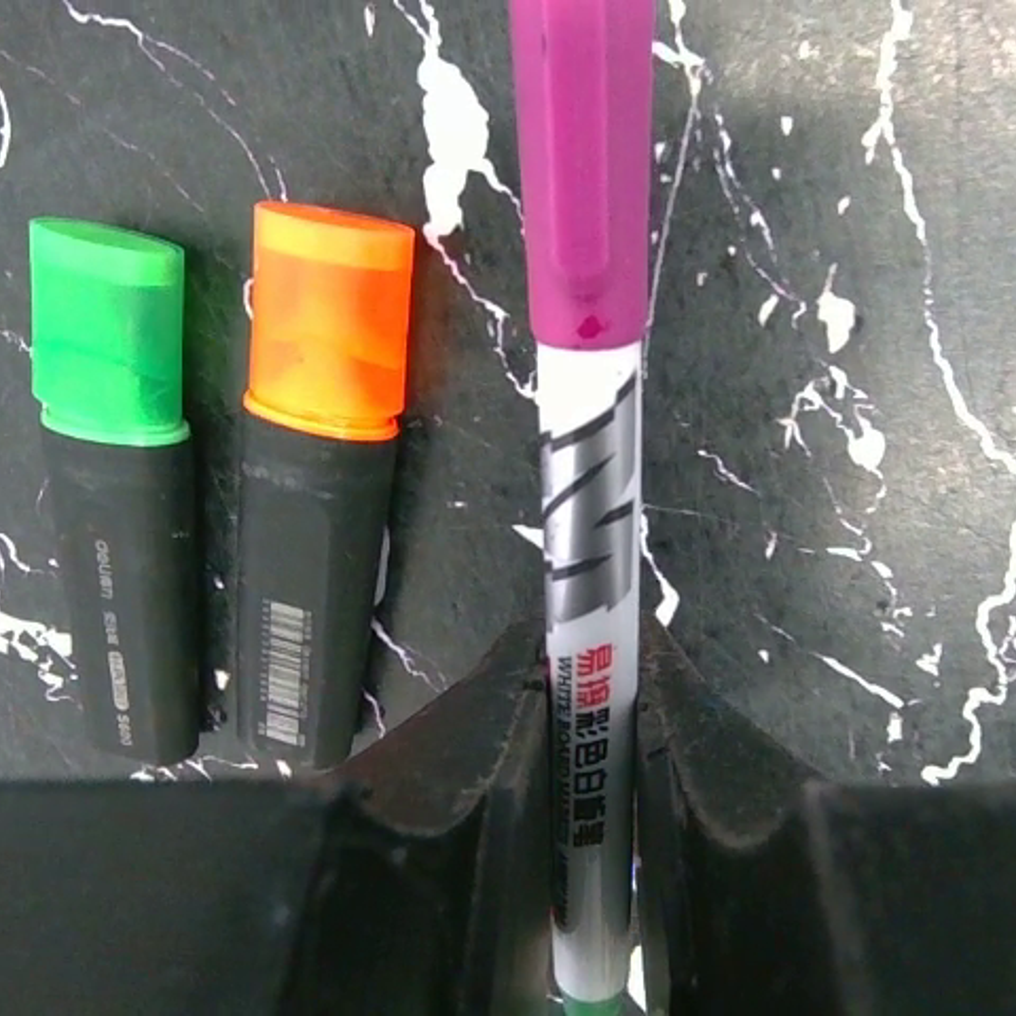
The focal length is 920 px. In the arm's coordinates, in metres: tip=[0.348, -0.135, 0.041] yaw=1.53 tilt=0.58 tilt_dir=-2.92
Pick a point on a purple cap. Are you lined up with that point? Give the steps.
Purple cap: at (581, 43)
Where the gripper would land: (611, 577)
Gap right in the image ≈ 0.010 m, after correcting for the viewing angle (in raw pixels, the point is left of the landing spot)
Gap up in the image ≈ 0.074 m
Image right, in the arm's axes = (cos(yaw), sin(yaw)) = (cos(1.53), sin(1.53)) = (0.041, 0.999)
Image up, in the arm's axes = (-sin(yaw), cos(yaw)) = (-0.999, 0.041)
Move = gap right × image right + gap up × image up = 0.010 × (0.041, 0.999) + 0.074 × (-0.999, 0.041) = (-0.074, 0.013) m
New position = tip + move = (0.348, -0.135) + (-0.074, 0.013) = (0.274, -0.122) m
Length of the move = √((-0.074)² + 0.013²) = 0.075 m
Lined up (within 0.02 m)? 0.075 ≥ 0.02, so no
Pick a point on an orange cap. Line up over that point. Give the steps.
Orange cap: at (333, 255)
Where the gripper would land: (611, 577)
Gap right in the image ≈ -0.041 m
Gap up in the image ≈ 0.057 m
Image right, in the arm's axes = (cos(yaw), sin(yaw)) = (cos(1.53), sin(1.53)) = (0.041, 0.999)
Image up, in the arm's axes = (-sin(yaw), cos(yaw)) = (-0.999, 0.041)
Move = gap right × image right + gap up × image up = -0.041 × (0.041, 0.999) + 0.057 × (-0.999, 0.041) = (-0.059, -0.039) m
New position = tip + move = (0.348, -0.135) + (-0.059, -0.039) = (0.289, -0.174) m
Length of the move = √((-0.059)² + (-0.039)²) = 0.071 m
Already lined up (within 0.02 m)? 0.071 ≥ 0.02, so no
